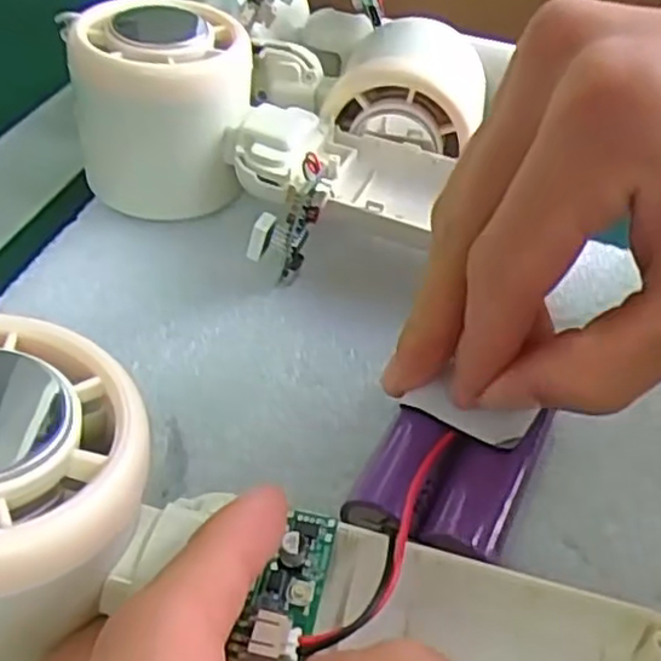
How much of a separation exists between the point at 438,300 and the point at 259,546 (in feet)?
0.25

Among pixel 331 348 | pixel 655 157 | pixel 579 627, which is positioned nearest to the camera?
pixel 655 157

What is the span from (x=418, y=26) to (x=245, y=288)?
127mm

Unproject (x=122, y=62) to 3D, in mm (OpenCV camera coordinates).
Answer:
(-60, -78, 237)

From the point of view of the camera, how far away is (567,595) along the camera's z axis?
0.17m

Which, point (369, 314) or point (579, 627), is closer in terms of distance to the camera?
point (579, 627)

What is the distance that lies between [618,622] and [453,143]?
0.17 meters

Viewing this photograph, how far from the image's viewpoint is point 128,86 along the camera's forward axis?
0.793 ft

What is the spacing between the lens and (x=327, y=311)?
0.25 metres

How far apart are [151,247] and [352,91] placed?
0.09m

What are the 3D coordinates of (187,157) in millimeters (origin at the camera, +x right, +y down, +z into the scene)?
(-45, -55, 258)

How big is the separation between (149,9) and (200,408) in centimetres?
13.6

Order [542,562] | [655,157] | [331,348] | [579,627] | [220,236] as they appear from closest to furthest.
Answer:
[655,157] → [579,627] → [542,562] → [331,348] → [220,236]

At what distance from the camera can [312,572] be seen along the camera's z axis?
15.6cm

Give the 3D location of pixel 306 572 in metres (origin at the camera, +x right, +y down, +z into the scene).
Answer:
(-0.005, 0.047, 0.156)

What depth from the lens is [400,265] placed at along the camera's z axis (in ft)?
0.87

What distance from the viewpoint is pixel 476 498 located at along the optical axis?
0.18 m

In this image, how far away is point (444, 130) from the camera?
0.28 metres

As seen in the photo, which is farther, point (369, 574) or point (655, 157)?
point (369, 574)

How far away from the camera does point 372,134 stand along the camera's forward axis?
10.88 inches

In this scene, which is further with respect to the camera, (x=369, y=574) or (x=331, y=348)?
(x=331, y=348)

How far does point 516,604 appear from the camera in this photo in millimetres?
168

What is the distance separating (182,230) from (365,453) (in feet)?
0.35
